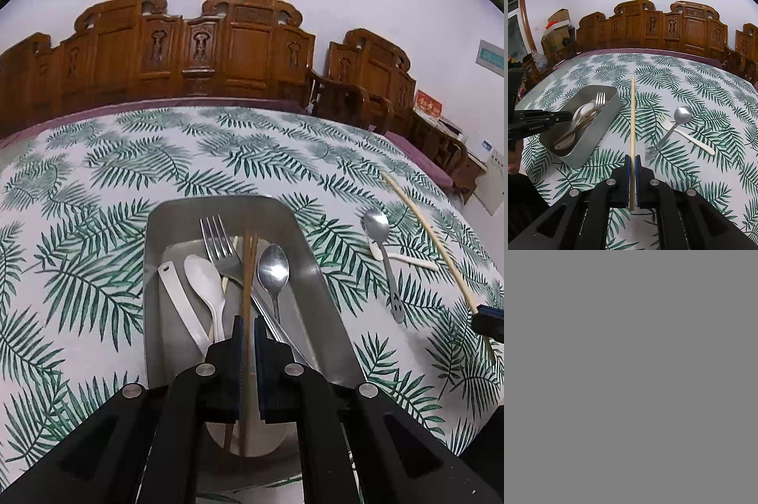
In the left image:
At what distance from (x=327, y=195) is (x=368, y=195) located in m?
0.091

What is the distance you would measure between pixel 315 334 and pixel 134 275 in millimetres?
167

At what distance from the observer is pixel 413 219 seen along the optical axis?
0.347m

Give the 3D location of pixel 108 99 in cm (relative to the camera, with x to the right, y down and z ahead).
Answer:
(-72.8, -79.7, 87.3)

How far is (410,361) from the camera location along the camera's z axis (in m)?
0.180

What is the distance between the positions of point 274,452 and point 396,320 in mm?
174

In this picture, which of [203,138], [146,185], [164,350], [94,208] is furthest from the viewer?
[203,138]

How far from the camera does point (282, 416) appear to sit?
0.064m

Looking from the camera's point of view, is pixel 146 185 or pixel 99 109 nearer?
pixel 146 185

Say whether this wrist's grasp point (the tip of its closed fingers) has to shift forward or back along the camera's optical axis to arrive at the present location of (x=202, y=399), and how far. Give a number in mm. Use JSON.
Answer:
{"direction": "back", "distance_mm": 62}

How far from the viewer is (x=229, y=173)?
32.8cm

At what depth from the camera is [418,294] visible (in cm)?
23.8

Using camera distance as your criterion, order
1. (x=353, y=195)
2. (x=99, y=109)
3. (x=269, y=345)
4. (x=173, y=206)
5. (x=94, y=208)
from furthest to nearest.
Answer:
(x=99, y=109)
(x=353, y=195)
(x=94, y=208)
(x=173, y=206)
(x=269, y=345)

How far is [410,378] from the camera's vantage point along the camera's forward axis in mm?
168

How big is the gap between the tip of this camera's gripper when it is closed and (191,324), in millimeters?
49

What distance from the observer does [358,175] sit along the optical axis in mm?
405

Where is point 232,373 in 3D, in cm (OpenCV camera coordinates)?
(-0.7, 4.4, 7.8)

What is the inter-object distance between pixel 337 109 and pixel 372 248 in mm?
836

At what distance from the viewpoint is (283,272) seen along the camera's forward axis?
203 millimetres

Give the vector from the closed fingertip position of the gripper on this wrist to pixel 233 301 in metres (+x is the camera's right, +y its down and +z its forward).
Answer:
(-0.014, 0.000, 0.067)

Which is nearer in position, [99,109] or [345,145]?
[345,145]

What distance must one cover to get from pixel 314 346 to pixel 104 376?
0.170m

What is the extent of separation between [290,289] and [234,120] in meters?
0.438

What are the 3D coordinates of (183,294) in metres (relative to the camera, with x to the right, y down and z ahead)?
(-0.051, 0.031, 0.170)

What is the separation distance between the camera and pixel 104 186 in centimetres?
27.8

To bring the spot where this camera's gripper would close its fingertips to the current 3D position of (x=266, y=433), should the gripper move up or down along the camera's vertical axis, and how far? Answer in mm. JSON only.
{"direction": "down", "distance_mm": 68}

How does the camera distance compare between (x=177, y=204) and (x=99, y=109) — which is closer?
(x=177, y=204)
